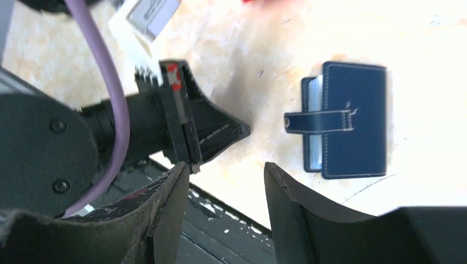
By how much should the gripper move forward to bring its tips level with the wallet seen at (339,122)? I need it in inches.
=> 2.5 in
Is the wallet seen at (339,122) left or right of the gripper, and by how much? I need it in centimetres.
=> right: 9.8 cm
